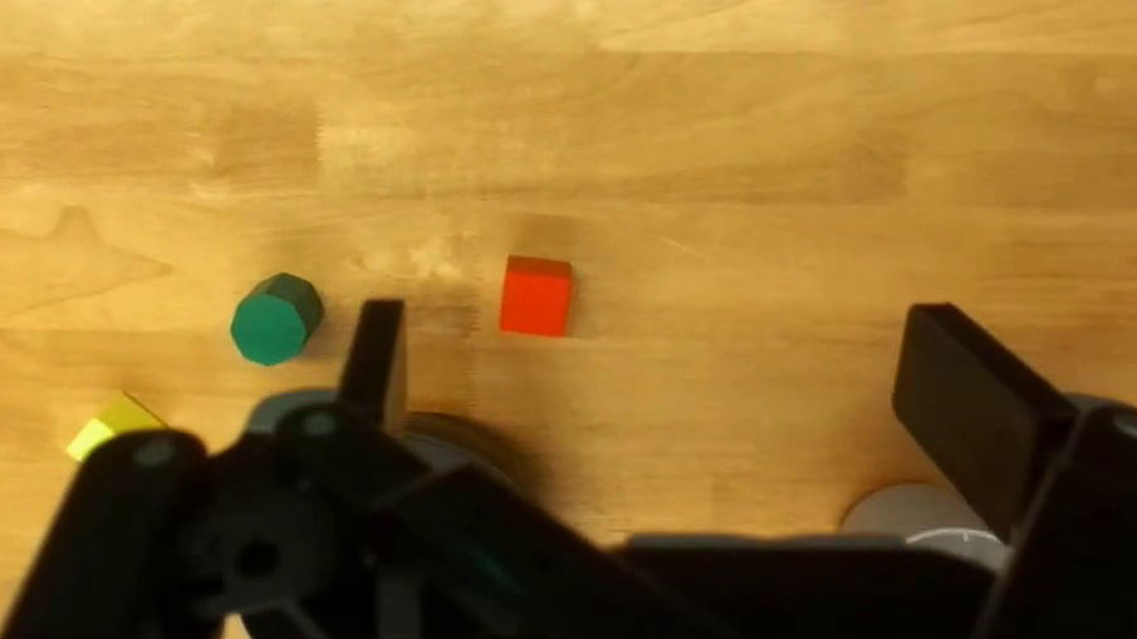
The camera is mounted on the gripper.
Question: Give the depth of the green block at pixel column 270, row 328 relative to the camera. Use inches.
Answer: It's roughly 18.3 inches from the lens.

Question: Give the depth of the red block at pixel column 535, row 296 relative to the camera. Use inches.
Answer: It's roughly 18.0 inches from the lens.

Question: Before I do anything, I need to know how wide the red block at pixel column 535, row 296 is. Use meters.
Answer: Close to 0.034 meters.

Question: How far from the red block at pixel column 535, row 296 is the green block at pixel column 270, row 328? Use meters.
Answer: About 0.135 meters apart.

